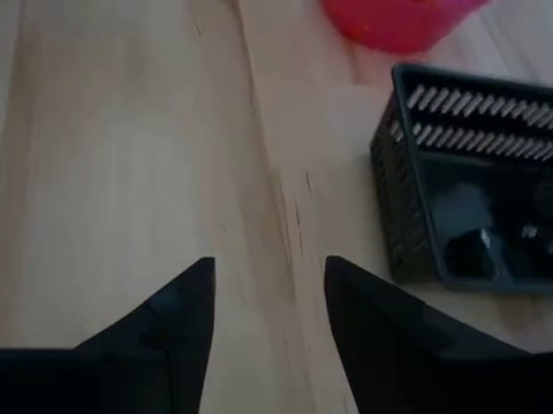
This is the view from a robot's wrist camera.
In the tool frame, the black basket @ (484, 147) is offset from the fingertips by 14.2 centimetres right, 1.0 centimetres up and 13.0 centimetres forward.
